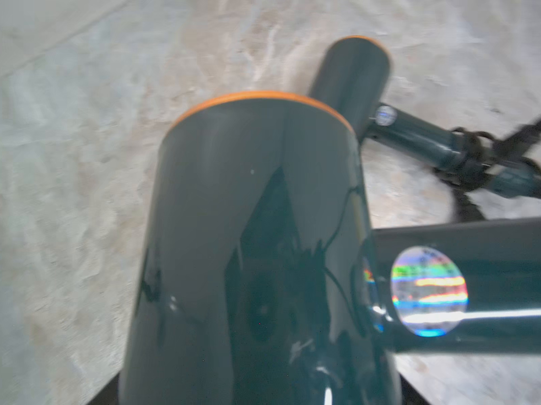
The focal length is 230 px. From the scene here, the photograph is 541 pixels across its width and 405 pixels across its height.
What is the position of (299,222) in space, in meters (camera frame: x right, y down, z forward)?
(0.008, 0.006, 0.065)

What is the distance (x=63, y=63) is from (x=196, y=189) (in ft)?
1.24

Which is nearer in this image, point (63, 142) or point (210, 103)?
point (210, 103)

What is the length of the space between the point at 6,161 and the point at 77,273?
0.16 m

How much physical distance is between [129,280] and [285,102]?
0.25 m

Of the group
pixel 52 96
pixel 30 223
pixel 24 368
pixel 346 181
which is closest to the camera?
pixel 346 181

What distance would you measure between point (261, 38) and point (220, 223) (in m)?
0.32

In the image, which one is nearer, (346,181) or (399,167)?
(346,181)

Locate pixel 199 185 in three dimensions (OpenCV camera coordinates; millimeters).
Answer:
(-22, -5, 68)

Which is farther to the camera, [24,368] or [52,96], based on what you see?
[52,96]

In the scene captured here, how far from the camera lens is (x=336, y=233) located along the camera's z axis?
68 millimetres

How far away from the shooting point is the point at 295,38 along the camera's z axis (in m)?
0.31

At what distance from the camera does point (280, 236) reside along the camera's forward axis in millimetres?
62

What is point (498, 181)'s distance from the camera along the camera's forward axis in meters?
0.22

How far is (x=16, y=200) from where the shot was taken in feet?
0.84

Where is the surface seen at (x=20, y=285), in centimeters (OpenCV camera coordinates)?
(-27.2, 8.4, 23.5)

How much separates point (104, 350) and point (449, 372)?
350 millimetres

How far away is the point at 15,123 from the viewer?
0.905ft

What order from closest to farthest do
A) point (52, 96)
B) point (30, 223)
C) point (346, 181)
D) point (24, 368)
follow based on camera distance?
point (346, 181), point (24, 368), point (30, 223), point (52, 96)

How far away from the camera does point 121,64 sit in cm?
29.5

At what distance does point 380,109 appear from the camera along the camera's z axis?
0.23 metres

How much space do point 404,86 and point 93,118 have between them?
1.278 ft

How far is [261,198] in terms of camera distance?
0.06 meters
